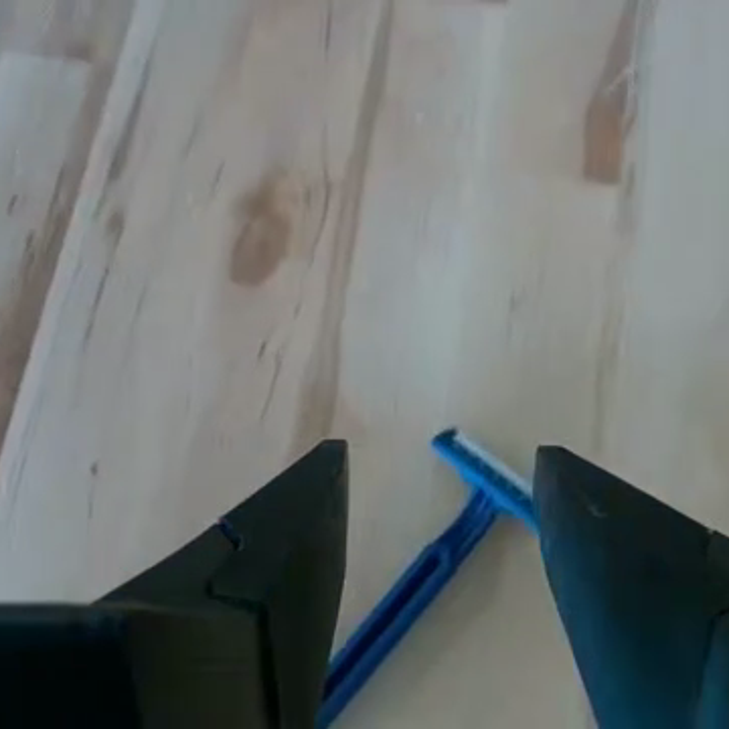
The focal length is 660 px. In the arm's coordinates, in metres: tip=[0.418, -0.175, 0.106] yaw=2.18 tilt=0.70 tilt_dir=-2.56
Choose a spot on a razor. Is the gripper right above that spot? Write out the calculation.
Razor: pixel (428, 578)
Going straight down, the gripper lands at: (413, 536)
Offset right in the picture ≈ 0.003 m
Offset up in the picture ≈ -0.011 m
Picture right, in the arm's axes = (cos(yaw), sin(yaw)) = (cos(2.18), sin(2.18)) = (-0.572, 0.820)
Picture up, in the arm's axes = (-sin(yaw), cos(yaw)) = (-0.820, -0.572)
Move = offset right * picture right + offset up * picture up = 0.003 * (-0.572, 0.820) + (-0.011) * (-0.820, -0.572) = (0.007, 0.009) m
Target = tip + move = (0.418, -0.175) + (0.007, 0.009) = (0.425, -0.166) m
Distance to move = sqrt(0.007^2 + 0.009^2) = 0.011 m
Lined up (within 0.02 m)? 0.011 < 0.02, so yes
